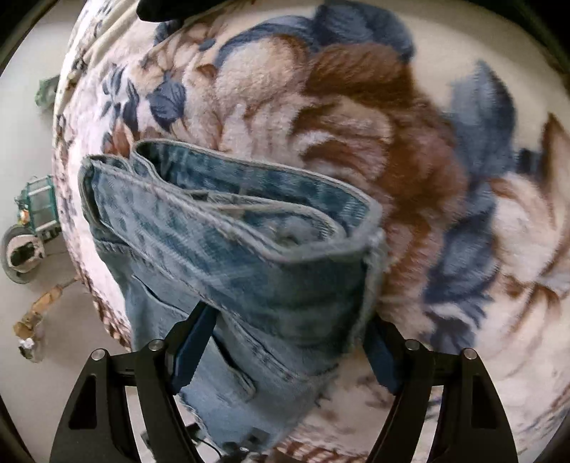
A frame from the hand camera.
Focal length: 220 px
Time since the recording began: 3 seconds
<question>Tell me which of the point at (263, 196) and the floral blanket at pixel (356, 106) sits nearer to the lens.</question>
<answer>the floral blanket at pixel (356, 106)</answer>
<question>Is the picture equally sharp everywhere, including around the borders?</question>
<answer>No, the edges look blurry and distorted compared with the middle.</answer>
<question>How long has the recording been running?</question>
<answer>It has been running for 3 seconds.</answer>
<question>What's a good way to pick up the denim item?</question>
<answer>Pinch a fold and lift gently.</answer>
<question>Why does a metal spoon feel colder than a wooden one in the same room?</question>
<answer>Metal conducts heat away from your hand faster than wood does.</answer>
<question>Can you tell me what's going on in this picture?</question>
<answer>Two black gripper fingers are positioned at a piece of folded blue denim lying on a fuzzy fabric with a brown, blue and cream floral pattern.</answer>
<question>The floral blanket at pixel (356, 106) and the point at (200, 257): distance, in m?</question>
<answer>about 0.081 metres</answer>
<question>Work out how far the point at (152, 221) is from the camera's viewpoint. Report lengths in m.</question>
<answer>about 0.076 metres</answer>
